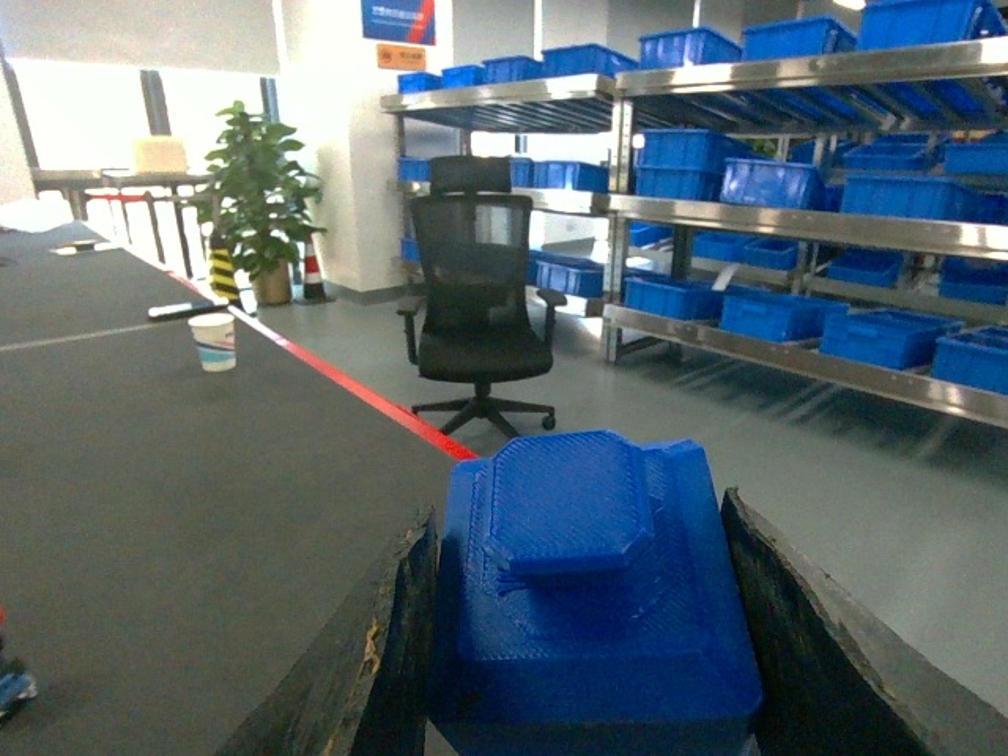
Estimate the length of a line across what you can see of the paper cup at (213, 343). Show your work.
True size: about 10.2 cm
Opposite edges: (210, 313), (217, 371)
Apparent size = sqrt((217 - 210)^2 + (371 - 313)^2) = 58 px
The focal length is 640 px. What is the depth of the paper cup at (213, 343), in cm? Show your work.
Distance from the camera = focal length * true size / apparent size = 640 * 10.2 / 58 = 112.6 cm
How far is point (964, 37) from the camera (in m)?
2.08
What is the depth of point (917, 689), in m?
0.06
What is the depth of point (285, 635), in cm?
51.2
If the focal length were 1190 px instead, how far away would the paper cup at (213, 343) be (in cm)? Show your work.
Distance from the camera = focal length * true size / apparent size = 1190 * 10.2 / 58 = 209.3 cm
